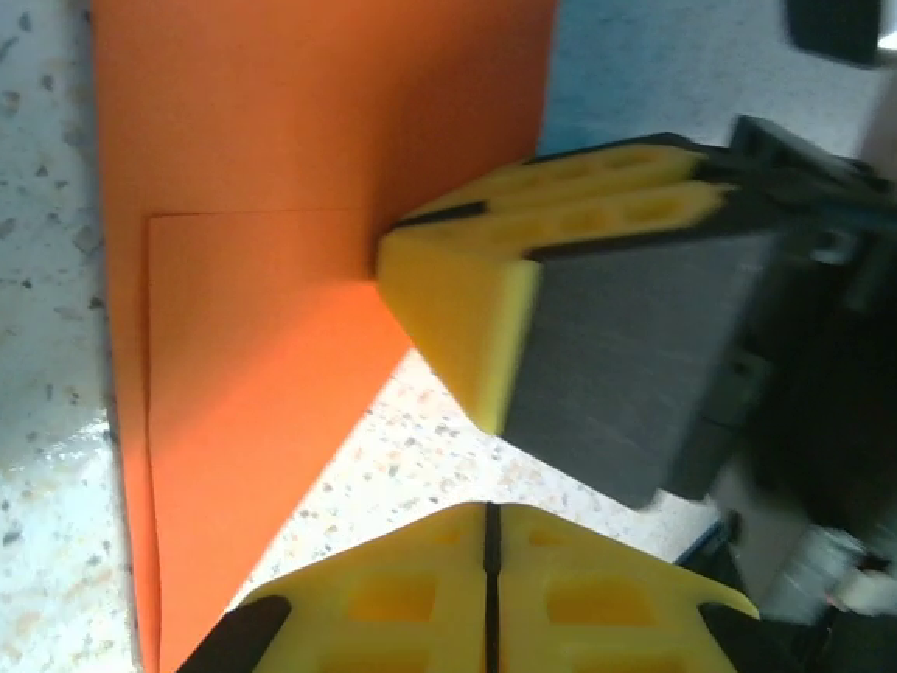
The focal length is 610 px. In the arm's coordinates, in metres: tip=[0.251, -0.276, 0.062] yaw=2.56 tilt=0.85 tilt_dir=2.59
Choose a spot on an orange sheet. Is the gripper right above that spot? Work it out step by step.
Orange sheet: at (349, 78)
Going straight down, the gripper lands at: (308, 405)
Offset right in the picture ≈ 0.016 m
Offset up in the picture ≈ 0.062 m
Picture right, in the arm's axes = (cos(yaw), sin(yaw)) = (cos(2.56), sin(2.56)) = (-0.836, 0.549)
Picture up, in the arm's axes = (-sin(yaw), cos(yaw)) = (-0.549, -0.836)
Move = offset right · picture right + offset up · picture up = 0.016 · (-0.836, 0.549) + 0.062 · (-0.549, -0.836) = (-0.047, -0.043) m
New position = tip + move = (0.251, -0.276) + (-0.047, -0.043) = (0.204, -0.319) m
Distance to move = √((-0.047)² + (-0.043)²) = 0.064 m
Lined up (within 0.02 m)? 0.064 ≥ 0.02, so no
